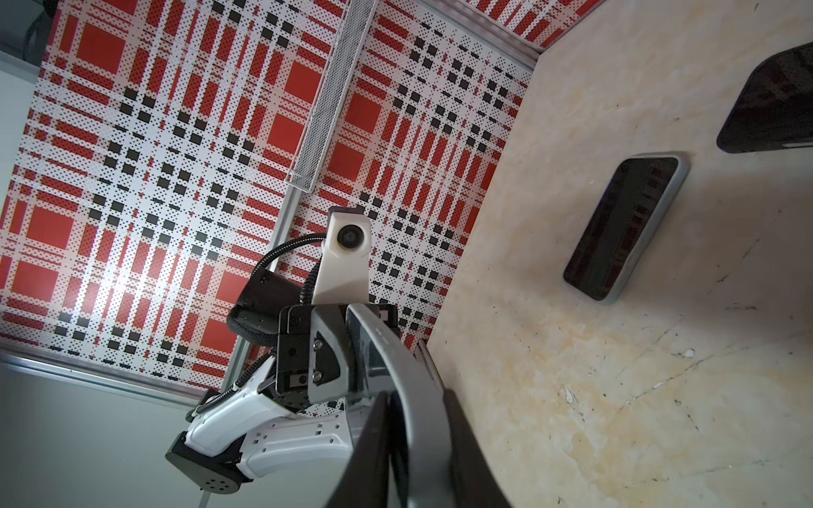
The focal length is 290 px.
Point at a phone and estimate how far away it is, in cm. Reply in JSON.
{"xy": [648, 178], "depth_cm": 28.6}
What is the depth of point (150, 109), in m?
0.600
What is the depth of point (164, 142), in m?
0.612
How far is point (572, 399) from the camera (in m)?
0.294
